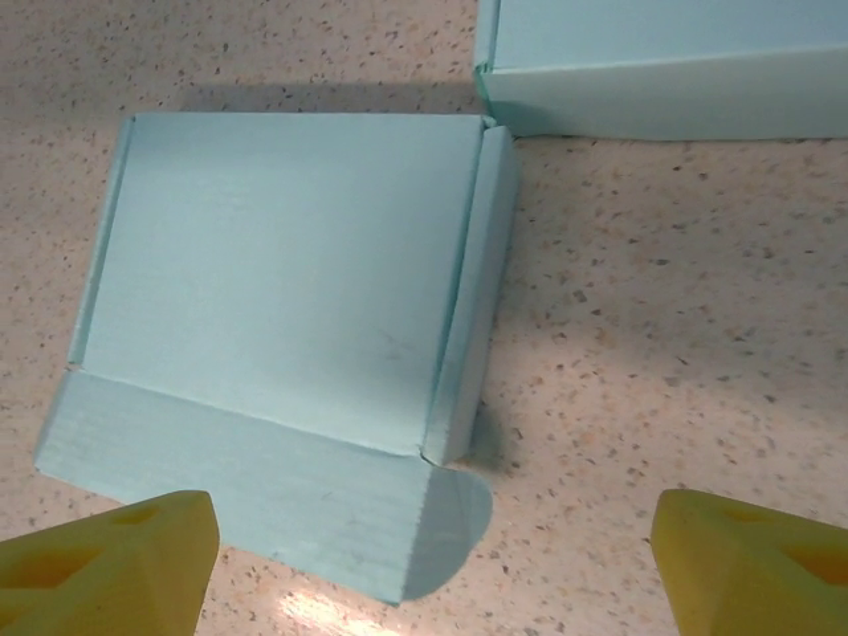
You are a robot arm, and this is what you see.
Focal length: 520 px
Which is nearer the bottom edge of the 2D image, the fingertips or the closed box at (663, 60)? The fingertips
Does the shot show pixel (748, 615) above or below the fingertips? Below
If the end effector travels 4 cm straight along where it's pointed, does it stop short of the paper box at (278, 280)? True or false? True
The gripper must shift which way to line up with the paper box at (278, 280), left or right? left
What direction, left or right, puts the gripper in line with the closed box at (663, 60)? right
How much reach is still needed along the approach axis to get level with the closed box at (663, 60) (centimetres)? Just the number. 9
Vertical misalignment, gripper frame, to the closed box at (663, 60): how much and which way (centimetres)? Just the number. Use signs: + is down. -7
